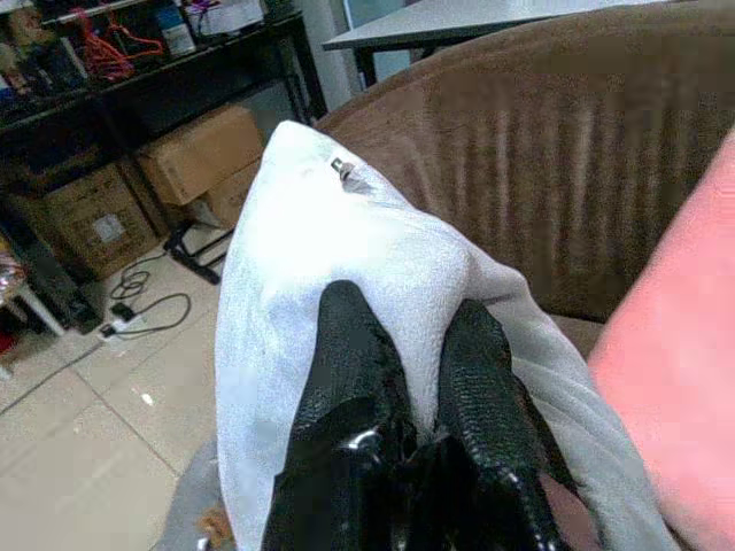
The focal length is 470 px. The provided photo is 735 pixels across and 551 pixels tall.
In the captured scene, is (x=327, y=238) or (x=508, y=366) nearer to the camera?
(x=508, y=366)

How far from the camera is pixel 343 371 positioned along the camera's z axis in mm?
64

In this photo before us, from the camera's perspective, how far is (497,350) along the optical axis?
69mm

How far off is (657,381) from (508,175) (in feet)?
1.092

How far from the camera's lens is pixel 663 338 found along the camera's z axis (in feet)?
1.334

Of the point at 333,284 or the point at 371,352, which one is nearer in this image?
the point at 371,352

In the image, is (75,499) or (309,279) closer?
(309,279)

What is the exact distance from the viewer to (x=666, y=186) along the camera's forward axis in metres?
0.544

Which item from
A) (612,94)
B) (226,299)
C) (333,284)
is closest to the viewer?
(333,284)

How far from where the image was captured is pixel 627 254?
58.8 cm

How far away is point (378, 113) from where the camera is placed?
2.215 feet

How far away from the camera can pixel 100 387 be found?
1.390 m

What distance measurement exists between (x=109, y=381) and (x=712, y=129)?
1.545 metres

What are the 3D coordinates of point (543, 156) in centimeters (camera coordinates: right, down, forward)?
(22.8, -15.1, 61.3)

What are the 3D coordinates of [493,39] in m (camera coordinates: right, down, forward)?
(0.175, -0.332, 0.666)

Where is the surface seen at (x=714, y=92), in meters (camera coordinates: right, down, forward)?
(0.373, -0.195, 0.508)

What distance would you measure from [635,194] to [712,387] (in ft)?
0.914

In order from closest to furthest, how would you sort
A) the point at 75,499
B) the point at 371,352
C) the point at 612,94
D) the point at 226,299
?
the point at 371,352
the point at 226,299
the point at 612,94
the point at 75,499

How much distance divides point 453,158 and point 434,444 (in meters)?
0.636

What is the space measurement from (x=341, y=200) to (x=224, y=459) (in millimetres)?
87

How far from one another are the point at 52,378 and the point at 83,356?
104 mm

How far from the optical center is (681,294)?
40.8cm

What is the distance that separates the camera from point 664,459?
38.5 centimetres
